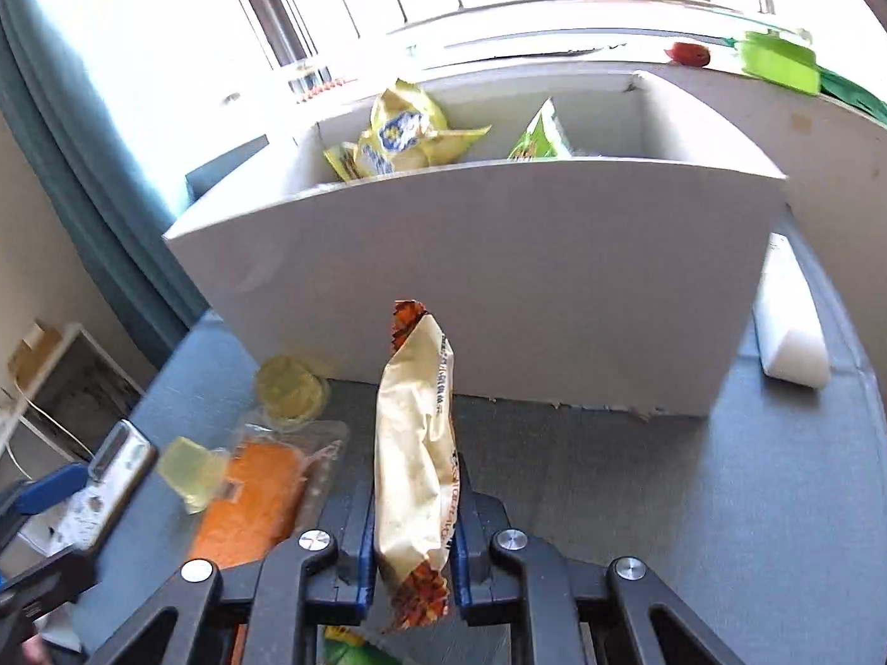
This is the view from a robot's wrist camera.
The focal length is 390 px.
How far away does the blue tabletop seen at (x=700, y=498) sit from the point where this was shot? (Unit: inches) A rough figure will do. That's 5 inches.
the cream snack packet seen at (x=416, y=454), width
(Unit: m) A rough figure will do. My estimate is 0.02 meters.
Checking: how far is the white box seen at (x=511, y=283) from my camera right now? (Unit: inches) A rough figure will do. I'd estimate 5 inches.
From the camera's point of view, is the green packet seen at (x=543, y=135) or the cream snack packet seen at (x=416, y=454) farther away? My answer is the green packet.
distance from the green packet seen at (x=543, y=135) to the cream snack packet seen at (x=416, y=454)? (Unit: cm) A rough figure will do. It's about 19 centimeters.
